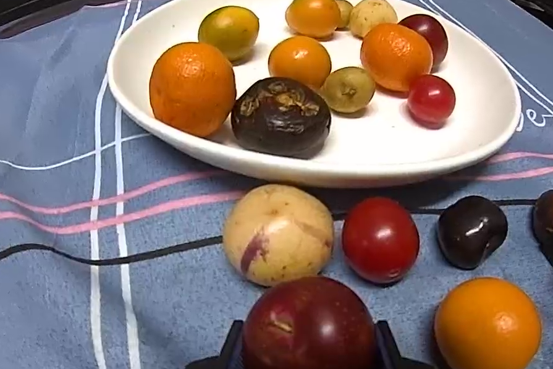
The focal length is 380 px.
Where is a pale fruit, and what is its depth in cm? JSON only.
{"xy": [278, 233], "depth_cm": 12.9}
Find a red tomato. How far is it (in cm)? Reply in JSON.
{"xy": [380, 239], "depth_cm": 13.4}
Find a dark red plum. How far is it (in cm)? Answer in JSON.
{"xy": [308, 335], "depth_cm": 9.7}
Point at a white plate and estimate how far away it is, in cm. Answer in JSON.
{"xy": [468, 137], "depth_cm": 19.5}
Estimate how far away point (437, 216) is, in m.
0.169
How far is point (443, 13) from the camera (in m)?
0.331
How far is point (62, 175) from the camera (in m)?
0.169
